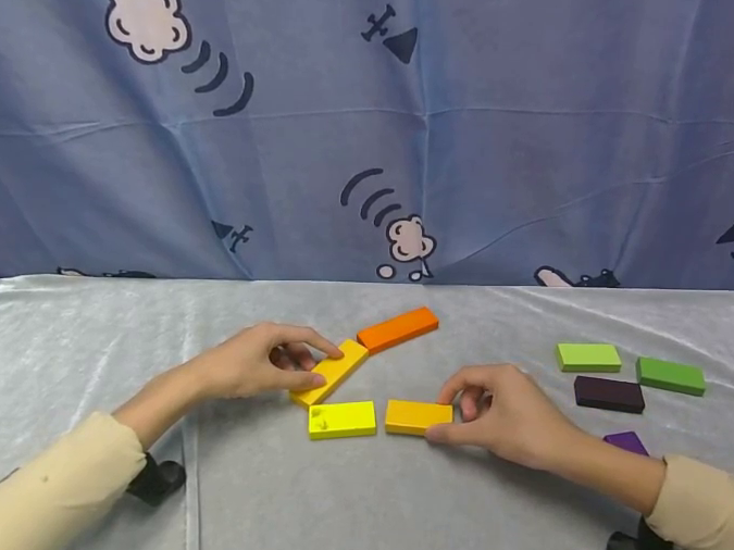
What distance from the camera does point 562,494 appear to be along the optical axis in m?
0.441

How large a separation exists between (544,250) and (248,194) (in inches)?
13.89

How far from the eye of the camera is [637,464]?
353 mm

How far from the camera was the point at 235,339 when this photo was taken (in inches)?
19.09

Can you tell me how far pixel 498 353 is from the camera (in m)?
0.561

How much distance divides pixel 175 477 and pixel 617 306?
50.4 centimetres

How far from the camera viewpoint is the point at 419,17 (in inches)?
17.79

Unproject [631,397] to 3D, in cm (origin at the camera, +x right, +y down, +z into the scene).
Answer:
(25.3, 13.0, 49.4)

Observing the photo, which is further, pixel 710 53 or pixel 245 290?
pixel 245 290

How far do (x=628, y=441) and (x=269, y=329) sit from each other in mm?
346

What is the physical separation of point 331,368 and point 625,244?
0.375 m

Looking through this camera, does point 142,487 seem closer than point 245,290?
Yes

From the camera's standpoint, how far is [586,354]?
0.539 metres

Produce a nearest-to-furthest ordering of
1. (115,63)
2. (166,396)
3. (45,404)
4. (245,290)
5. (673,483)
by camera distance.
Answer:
(673,483)
(166,396)
(115,63)
(45,404)
(245,290)

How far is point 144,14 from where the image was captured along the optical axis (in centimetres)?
46.0

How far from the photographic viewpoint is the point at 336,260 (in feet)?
2.075

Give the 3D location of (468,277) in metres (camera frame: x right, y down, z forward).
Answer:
(0.125, 0.004, 0.635)

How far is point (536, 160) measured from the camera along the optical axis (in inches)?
21.49

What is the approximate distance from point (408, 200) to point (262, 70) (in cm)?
21.3

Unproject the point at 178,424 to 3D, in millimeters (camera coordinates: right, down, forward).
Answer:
(-175, 154, 505)

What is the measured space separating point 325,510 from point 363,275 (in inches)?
11.67

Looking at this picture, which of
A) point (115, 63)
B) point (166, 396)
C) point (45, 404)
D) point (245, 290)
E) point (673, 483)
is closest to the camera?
point (673, 483)

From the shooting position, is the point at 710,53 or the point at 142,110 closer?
the point at 710,53
